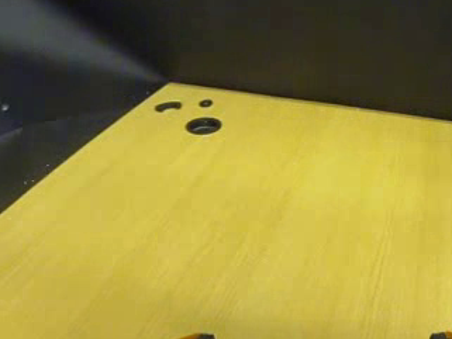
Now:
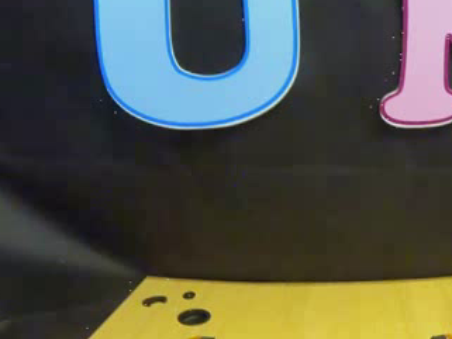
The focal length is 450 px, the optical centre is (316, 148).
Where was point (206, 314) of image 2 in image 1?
[217, 124]
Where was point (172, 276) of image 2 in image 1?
[191, 83]
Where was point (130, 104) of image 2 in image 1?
out of view
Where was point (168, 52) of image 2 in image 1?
out of view
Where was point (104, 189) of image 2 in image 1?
out of view
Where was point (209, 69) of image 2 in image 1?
out of view
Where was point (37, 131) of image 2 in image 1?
out of view
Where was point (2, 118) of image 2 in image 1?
out of view
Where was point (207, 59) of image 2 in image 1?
out of view
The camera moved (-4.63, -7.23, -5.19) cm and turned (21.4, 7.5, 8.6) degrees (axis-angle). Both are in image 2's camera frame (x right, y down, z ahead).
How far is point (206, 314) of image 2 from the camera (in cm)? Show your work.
Match in image 1: (217, 124)
Lens distortion: too large to triangulate
Estimated depth ≈ 66.7 cm
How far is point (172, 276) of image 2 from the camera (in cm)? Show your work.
Match in image 1: (191, 83)
Lens distortion: too large to triangulate
Estimated depth ≈ 74.3 cm
